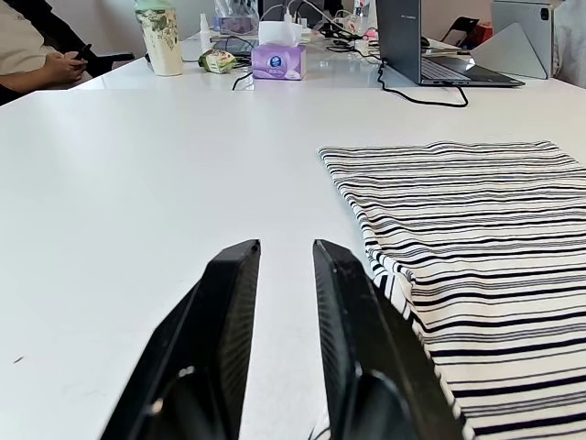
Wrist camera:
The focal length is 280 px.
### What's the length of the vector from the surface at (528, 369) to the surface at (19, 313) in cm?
roughly 32.0 centimeters

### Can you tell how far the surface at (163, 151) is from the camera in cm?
roughly 37.1 centimeters

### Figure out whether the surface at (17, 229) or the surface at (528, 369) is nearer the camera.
the surface at (528, 369)

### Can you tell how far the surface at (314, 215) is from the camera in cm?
roughly 26.6 centimeters

